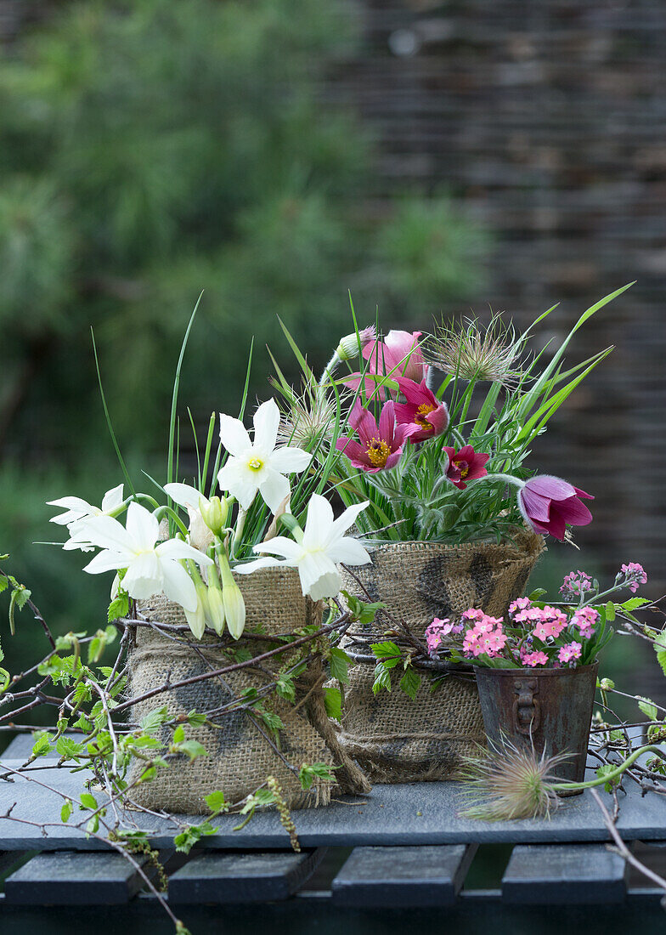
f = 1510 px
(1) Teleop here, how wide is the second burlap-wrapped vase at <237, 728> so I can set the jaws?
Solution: About 0.119 m.
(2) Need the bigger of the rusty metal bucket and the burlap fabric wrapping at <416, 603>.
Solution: The burlap fabric wrapping, at its longest.
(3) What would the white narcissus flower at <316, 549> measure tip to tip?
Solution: I'd put the white narcissus flower at <316, 549> at 0.077 m.
